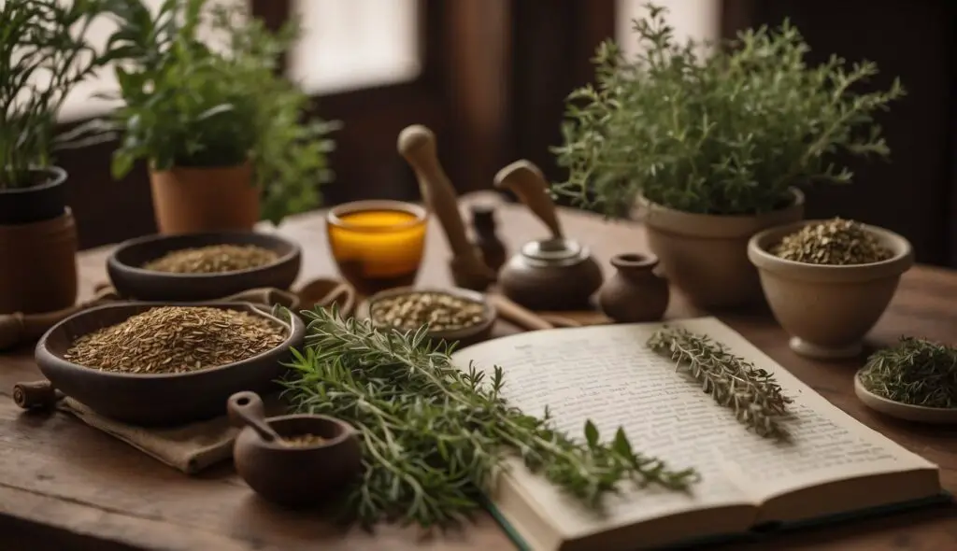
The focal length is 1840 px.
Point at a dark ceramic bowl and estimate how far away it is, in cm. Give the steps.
Location: (158, 387)
Edge pixels: (41, 369), (284, 373)
Apparent span = √((284 - 41)² + (373 - 369)²) = 243 px
Physical span ≈ 14.0 cm
Depth = focal length × physical span / apparent span = 1840 × 14.0 / 243 = 106.0 cm
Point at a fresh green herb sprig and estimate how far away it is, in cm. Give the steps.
Location: (442, 427)
Edge pixels: (292, 375), (686, 487)
Apparent span = √((686 - 292)² + (487 - 375)²) = 410 px
Physical span ≈ 22.6 cm
Depth = focal length × physical span / apparent span = 1840 × 22.6 / 410 = 101.4 cm
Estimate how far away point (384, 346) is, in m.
1.087
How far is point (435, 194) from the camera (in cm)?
133.3
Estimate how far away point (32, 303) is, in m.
1.237
